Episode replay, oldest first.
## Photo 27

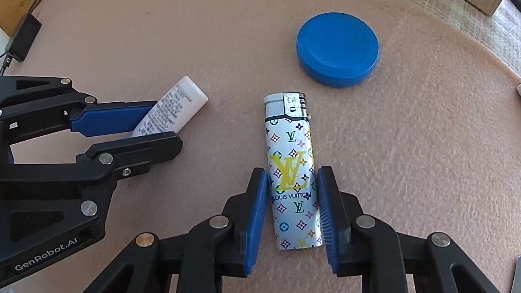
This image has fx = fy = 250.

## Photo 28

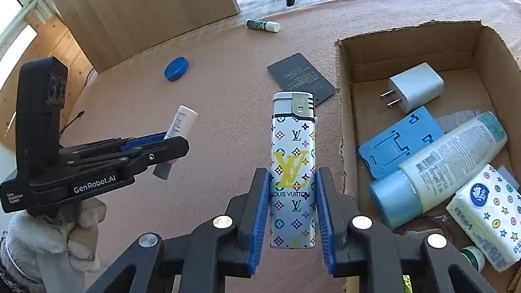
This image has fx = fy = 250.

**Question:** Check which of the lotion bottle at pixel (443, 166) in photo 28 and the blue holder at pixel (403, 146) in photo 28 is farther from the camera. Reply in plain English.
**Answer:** Depth comparison of the lotion bottle at pixel (443, 166) in photo 28 and the blue holder at pixel (403, 146) in photo 28: the farther is the blue holder.

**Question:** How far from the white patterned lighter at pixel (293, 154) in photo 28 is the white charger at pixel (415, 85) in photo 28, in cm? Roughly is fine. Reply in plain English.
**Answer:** The distance separating the white charger at pixel (415, 85) in photo 28 and the white patterned lighter at pixel (293, 154) in photo 28 is roughly 16 centimetres.

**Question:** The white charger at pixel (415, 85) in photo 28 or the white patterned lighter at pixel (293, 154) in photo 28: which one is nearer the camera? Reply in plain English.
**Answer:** Of the white charger at pixel (415, 85) in photo 28 and the white patterned lighter at pixel (293, 154) in photo 28, nearest the camera position is the white patterned lighter.

